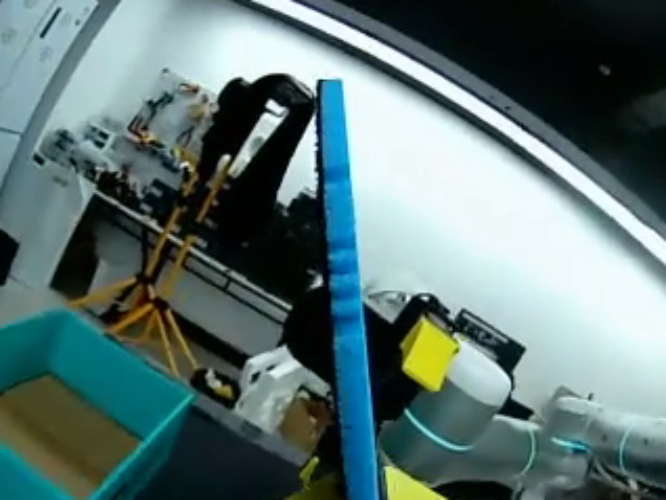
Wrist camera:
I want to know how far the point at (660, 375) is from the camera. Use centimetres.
310

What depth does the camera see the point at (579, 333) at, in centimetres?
310

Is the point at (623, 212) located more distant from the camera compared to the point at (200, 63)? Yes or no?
No.

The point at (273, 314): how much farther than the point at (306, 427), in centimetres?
65

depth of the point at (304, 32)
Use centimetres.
324

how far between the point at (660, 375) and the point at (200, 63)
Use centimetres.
482

